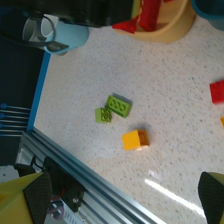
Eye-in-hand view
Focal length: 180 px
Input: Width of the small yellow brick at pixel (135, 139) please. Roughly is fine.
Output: About 3 centimetres
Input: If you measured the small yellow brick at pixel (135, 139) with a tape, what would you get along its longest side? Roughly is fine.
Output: About 5 centimetres
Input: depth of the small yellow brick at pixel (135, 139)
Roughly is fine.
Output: About 34 centimetres
